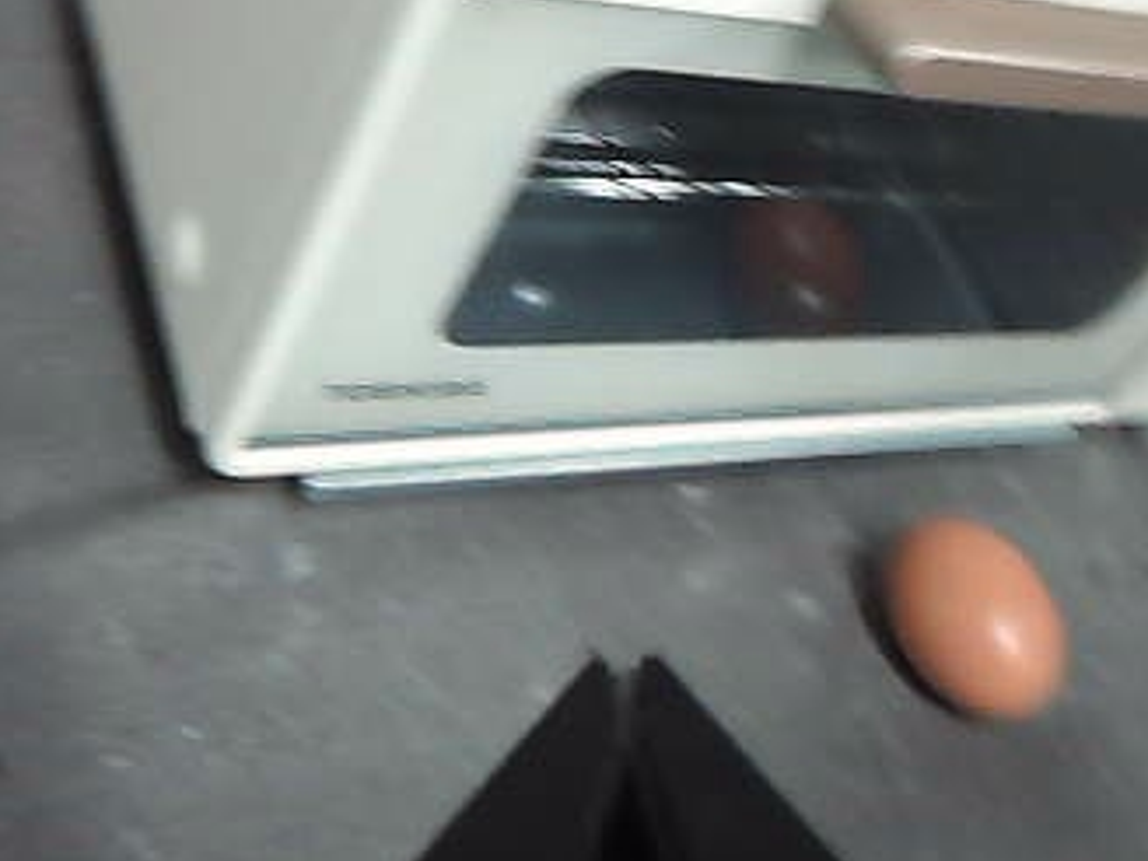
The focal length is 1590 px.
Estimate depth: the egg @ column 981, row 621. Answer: 44.5 cm
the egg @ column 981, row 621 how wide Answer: 4.6 cm
